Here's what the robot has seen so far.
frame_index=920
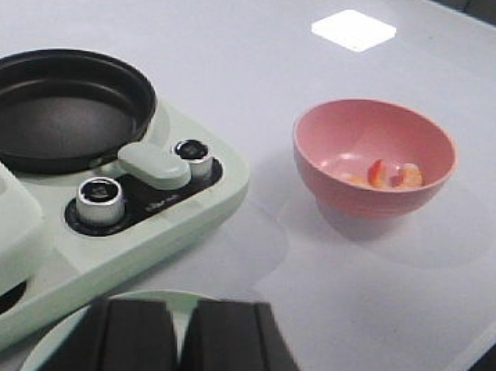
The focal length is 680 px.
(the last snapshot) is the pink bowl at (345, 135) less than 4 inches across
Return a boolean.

false

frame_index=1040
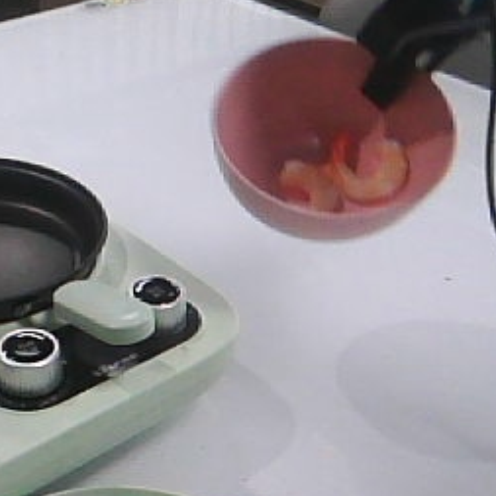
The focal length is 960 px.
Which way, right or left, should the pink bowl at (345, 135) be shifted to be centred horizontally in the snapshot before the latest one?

left

